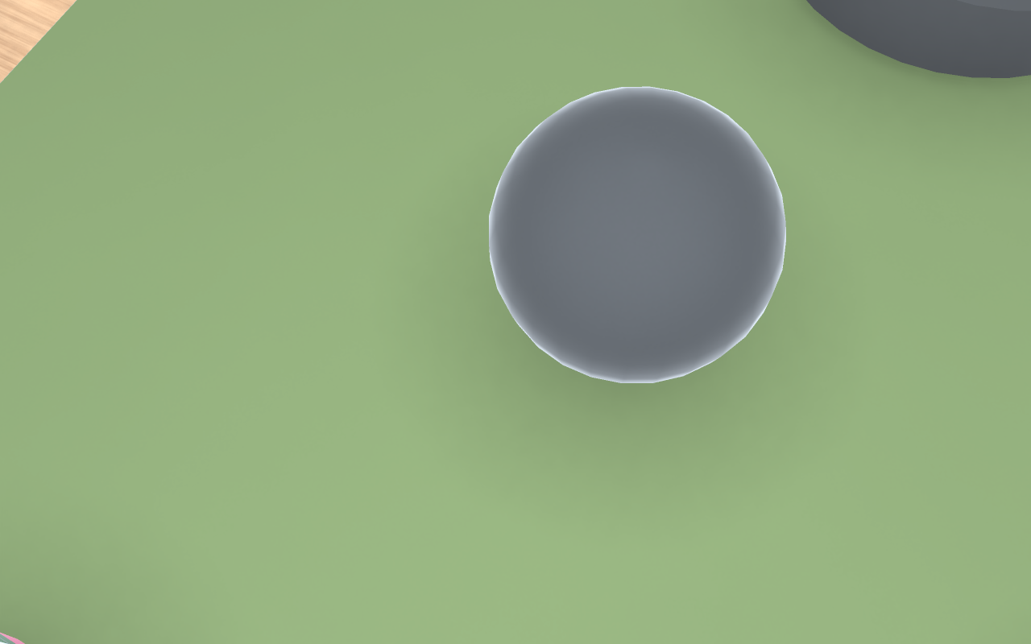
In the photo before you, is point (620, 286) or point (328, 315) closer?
point (620, 286)

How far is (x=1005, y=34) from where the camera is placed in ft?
0.880

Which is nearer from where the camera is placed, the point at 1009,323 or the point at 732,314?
the point at 732,314

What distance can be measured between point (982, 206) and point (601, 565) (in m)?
0.142

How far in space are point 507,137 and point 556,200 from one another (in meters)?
0.084

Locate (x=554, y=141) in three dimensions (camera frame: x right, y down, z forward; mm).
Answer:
(8, -38, 210)

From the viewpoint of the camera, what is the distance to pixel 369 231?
270 mm

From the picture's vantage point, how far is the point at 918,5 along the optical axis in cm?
26.8

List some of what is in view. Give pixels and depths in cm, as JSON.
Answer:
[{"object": "ball", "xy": [637, 234], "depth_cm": 19.8}]

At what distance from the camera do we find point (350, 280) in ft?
0.867

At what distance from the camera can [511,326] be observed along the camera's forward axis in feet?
0.848

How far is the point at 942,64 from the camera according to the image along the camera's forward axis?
0.282 m

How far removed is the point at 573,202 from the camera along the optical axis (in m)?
0.202

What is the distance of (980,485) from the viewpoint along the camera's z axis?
0.240 m

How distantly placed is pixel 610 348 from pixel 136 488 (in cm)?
11.9

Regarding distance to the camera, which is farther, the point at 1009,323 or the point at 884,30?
the point at 884,30

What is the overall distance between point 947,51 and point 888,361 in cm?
9.1

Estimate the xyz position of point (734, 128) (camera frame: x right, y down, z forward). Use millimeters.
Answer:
(46, -41, 213)
